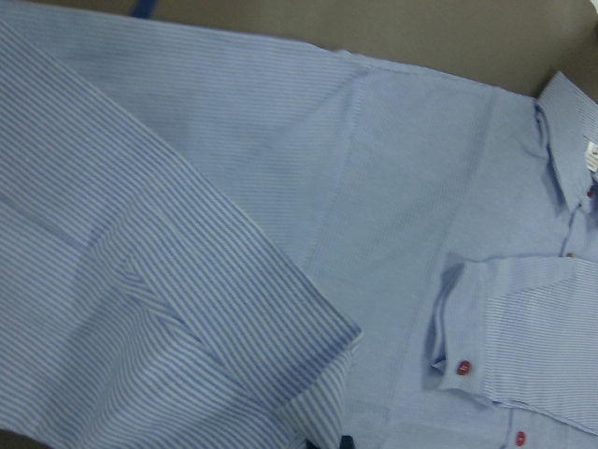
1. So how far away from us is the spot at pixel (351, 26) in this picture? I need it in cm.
Looks like 30.6 centimeters.
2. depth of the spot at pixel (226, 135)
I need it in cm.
I'd say 27.2 centimeters.
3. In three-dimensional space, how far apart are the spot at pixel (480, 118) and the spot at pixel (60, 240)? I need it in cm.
Estimated: 32.5 centimeters.
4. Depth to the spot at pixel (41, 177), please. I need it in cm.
I'd estimate 22.0 centimeters.
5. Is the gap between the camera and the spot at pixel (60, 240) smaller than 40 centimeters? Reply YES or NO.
YES
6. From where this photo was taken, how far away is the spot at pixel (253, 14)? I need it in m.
0.274 meters, roughly.
